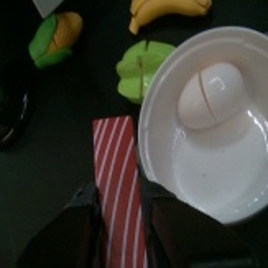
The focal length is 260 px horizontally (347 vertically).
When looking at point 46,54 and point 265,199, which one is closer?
point 265,199

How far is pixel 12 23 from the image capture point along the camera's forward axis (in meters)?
0.470

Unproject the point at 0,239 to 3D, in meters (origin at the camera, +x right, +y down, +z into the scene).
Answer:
(-0.181, 0.107, 0.326)

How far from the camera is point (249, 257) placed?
7.6 cm

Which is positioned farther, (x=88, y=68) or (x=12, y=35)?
(x=12, y=35)

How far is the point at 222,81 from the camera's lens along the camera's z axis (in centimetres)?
22.8

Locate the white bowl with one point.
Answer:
[242,152]

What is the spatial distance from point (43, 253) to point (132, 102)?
0.226 meters

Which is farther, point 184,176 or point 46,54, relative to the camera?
point 46,54

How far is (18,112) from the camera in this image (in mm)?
365

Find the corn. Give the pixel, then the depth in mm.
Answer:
(56,36), 346 mm

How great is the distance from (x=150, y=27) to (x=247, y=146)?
15.5cm

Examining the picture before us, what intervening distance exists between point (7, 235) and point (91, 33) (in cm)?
23.7

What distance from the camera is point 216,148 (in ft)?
0.781

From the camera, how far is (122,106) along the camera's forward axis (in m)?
0.299

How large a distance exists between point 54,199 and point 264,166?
8.70 inches

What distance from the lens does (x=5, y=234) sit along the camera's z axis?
32.5cm

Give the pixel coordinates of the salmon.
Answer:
(119, 198)

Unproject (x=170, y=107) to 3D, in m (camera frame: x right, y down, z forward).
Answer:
(0.033, -0.018, 0.245)

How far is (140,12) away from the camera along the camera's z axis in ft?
1.003
